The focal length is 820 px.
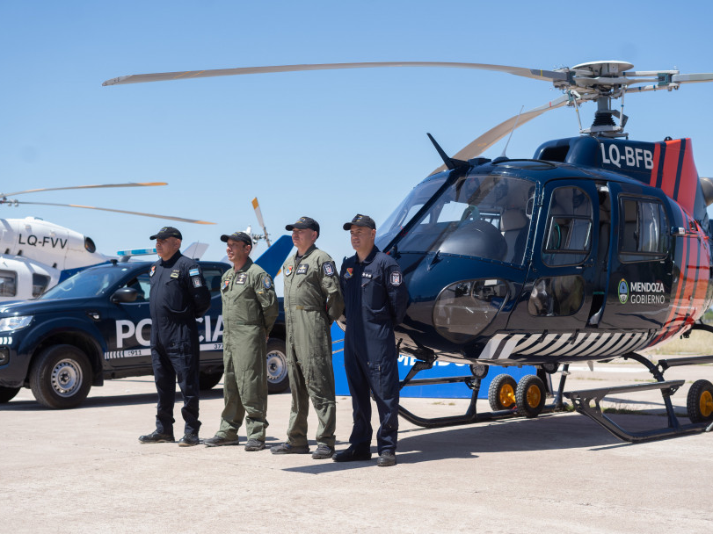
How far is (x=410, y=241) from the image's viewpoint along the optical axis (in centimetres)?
674

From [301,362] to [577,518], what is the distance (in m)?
2.72

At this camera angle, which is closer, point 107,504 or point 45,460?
point 107,504

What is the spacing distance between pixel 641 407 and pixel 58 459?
281 inches

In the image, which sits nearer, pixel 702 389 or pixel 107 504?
pixel 107 504

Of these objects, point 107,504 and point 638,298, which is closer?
point 107,504

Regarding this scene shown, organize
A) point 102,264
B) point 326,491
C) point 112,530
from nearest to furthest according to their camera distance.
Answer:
1. point 112,530
2. point 326,491
3. point 102,264

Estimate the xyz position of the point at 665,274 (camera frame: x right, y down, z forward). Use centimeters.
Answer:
(289, 7, 768)

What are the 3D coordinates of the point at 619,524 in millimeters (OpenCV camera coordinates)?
(1316, 1292, 4112)

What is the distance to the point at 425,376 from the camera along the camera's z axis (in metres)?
10.5

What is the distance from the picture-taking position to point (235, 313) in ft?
22.6

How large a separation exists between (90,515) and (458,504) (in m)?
2.00

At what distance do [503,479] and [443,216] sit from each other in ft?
7.68

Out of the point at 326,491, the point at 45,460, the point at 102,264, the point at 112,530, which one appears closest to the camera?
the point at 112,530

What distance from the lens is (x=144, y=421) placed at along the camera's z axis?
894cm

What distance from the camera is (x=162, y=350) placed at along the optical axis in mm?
7237

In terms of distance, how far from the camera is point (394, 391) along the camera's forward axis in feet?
20.0

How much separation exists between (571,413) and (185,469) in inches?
210

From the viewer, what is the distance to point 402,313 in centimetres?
610

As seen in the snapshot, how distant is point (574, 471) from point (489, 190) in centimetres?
240

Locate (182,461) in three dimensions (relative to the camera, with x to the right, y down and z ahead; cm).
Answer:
(-131, 147, 623)

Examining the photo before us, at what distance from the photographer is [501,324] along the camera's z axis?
653cm

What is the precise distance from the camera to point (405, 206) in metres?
7.28
